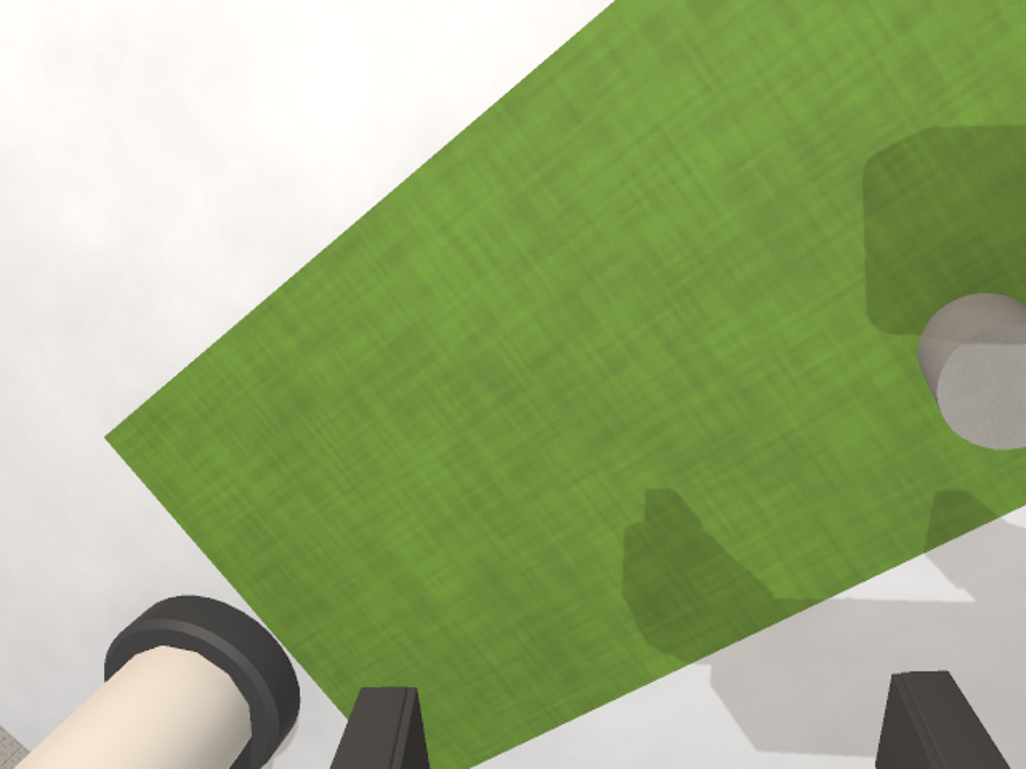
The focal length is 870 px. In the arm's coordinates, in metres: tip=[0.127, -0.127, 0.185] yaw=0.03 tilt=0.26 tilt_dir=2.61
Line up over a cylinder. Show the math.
Cylinder: pixel (997, 372)
Where the gripper would land: (720, 373)
Gap right in the image ≈ 0.082 m
Gap up in the image ≈ 0.017 m
Image right, in the arm's axes = (cos(yaw), sin(yaw)) = (cos(0.03), sin(0.03)) = (1.000, 0.030)
Image up, in the arm's axes = (-sin(yaw), cos(yaw)) = (-0.030, 1.000)
Move = gap right × image right + gap up × image up = 0.082 × (1.000, 0.030) + 0.017 × (-0.030, 1.000) = (0.081, 0.019) m
Goal = tip + move = (0.127, -0.127) + (0.081, 0.019) = (0.208, -0.108) m
Length of the move = √(0.081² + 0.019²) = 0.083 m
Already lined up (within 0.02 m)? 0.083 ≥ 0.02, so no
